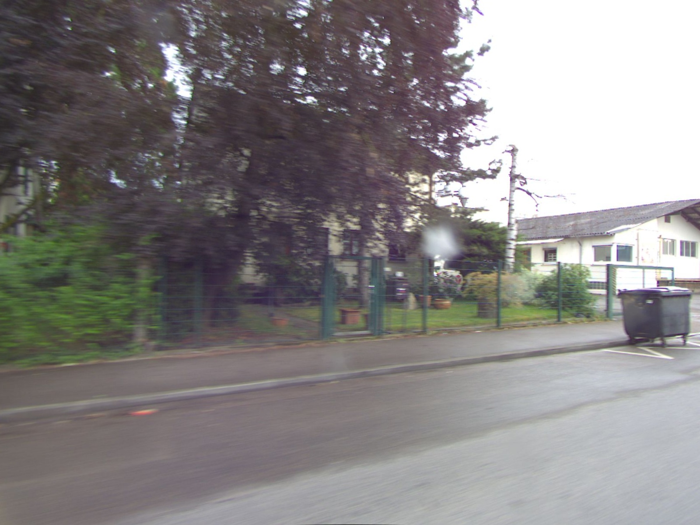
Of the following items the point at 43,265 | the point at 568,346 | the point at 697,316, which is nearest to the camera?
the point at 43,265

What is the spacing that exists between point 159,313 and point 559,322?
10.3 m

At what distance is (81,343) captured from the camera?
693 cm

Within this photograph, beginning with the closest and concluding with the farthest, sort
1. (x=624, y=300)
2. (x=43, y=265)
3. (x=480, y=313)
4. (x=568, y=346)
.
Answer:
(x=43, y=265)
(x=568, y=346)
(x=624, y=300)
(x=480, y=313)

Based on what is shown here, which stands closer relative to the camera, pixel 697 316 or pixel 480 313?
pixel 480 313

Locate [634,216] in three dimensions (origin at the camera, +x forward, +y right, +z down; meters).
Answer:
(28.02, 18.58, -2.87)

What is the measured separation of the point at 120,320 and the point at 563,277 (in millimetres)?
13108

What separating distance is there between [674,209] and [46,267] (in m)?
36.0

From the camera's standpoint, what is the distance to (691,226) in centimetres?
3584

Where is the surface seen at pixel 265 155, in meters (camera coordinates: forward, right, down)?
(7.32, -1.44, -1.74)

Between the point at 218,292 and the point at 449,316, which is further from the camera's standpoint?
the point at 449,316

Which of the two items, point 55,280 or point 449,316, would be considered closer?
point 55,280

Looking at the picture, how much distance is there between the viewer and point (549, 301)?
589 inches

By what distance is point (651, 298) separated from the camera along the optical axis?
381 inches

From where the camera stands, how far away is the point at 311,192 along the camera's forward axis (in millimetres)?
7797

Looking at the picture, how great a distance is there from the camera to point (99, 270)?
8.16 m

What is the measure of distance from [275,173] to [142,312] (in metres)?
3.09

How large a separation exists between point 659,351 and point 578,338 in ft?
5.03

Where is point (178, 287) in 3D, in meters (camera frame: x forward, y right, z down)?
(8.03, -3.19, 0.45)

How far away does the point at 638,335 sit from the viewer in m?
10.6

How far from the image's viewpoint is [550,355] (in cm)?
808

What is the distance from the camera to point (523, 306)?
1389 cm

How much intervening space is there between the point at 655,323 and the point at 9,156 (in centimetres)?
1618
